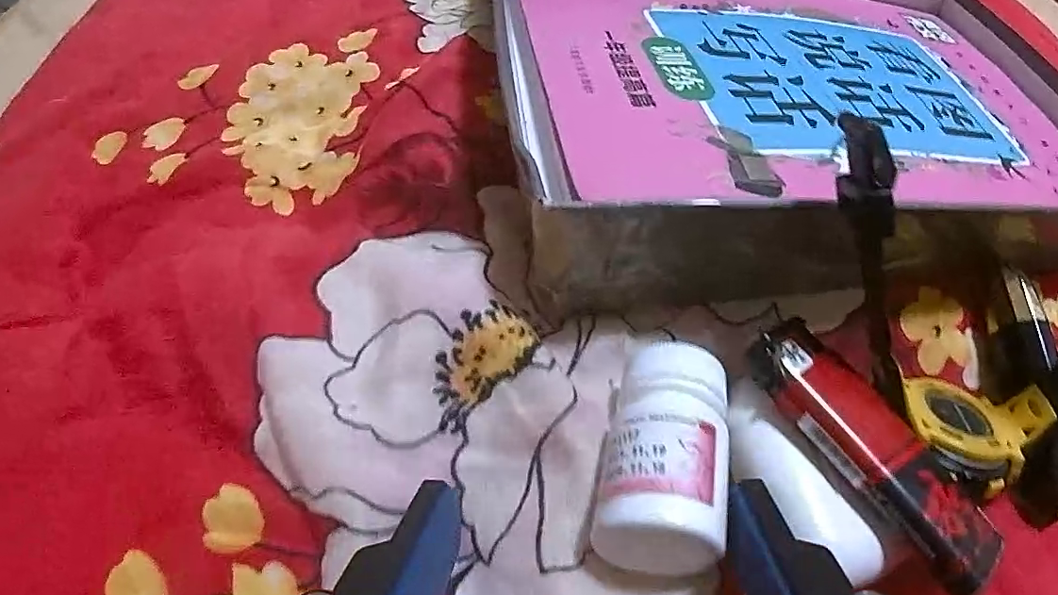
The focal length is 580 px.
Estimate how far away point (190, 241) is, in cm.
14.7
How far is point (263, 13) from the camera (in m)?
0.218
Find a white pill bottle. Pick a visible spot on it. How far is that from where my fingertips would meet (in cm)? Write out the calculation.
Where the fingertips would meet: at (594, 493), depth ≈ 13.1 cm
White pill bottle: at (662, 466), depth ≈ 10.9 cm
Forward = object depth - fingertip depth = 10.9 - 13.1 = -2.2 cm
Right of the fingertips ≈ 1.3 cm
Down from the fingertips ≈ -1.1 cm
Total distance = √(forward² + right² + down²) = √((-2.2)² + 1.3² + (-1.1)²) = 2.8 cm
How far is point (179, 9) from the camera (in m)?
0.225
